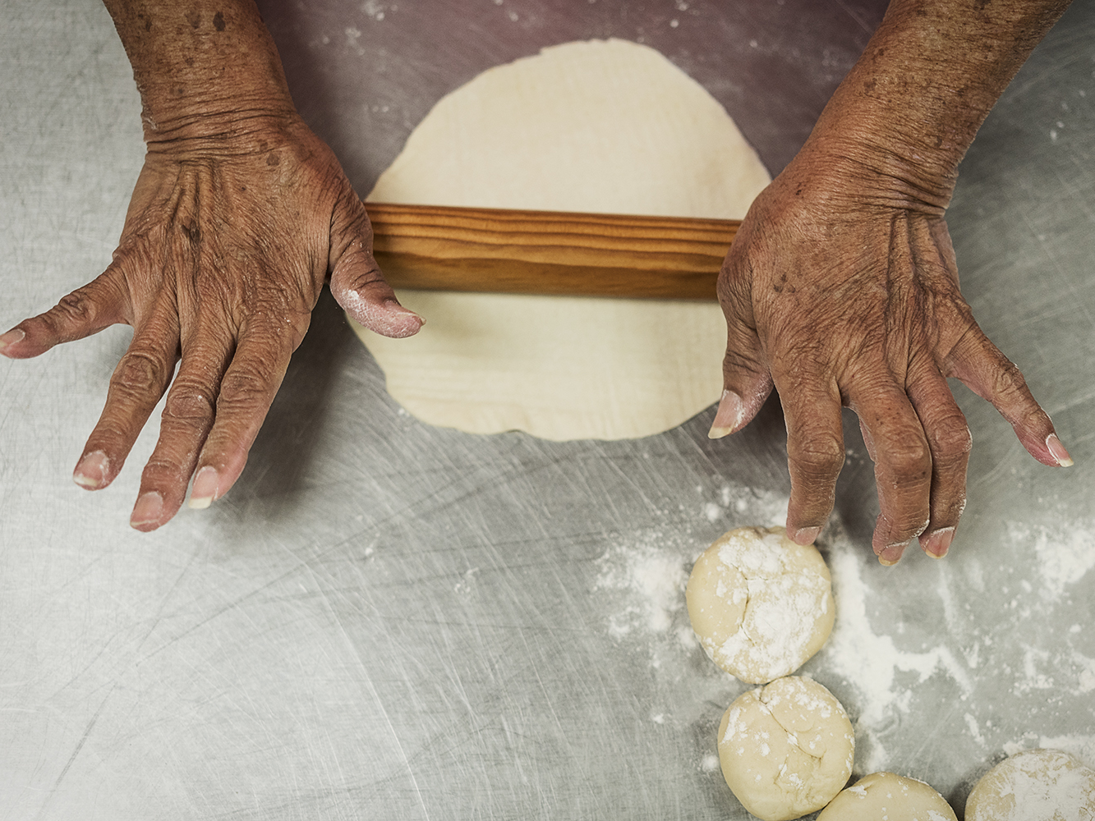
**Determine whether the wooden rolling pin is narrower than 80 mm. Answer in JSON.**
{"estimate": true}

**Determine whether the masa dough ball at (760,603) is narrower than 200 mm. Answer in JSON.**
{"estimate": true}

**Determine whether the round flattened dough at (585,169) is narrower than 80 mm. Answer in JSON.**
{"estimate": false}

